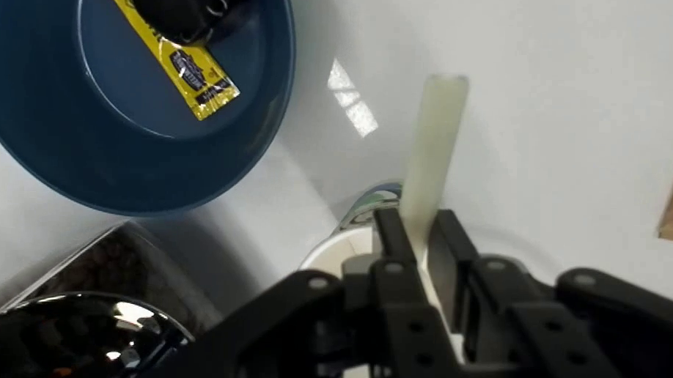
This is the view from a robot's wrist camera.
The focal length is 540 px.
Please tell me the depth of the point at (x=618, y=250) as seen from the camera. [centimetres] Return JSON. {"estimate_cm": 31.8}
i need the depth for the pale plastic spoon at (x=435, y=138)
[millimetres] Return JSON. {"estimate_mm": 150}
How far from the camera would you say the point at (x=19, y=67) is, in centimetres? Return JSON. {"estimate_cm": 29.7}
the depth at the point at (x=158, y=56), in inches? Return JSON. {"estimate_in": 12.3}
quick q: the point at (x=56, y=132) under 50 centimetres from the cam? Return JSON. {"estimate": true}
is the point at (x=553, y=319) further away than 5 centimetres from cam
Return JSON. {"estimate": true}
